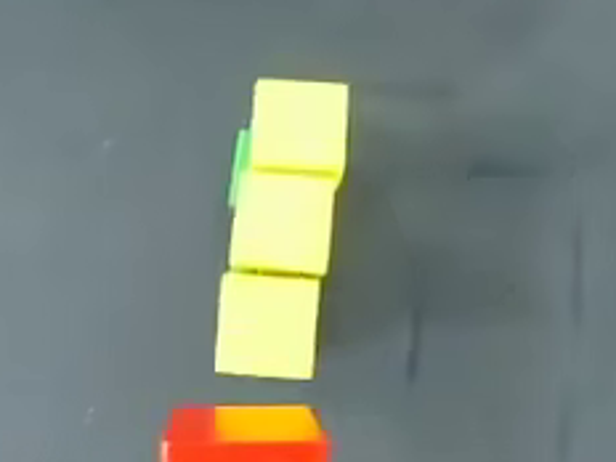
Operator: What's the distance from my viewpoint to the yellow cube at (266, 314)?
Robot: 173 millimetres
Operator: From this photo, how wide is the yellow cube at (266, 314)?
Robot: 29 millimetres
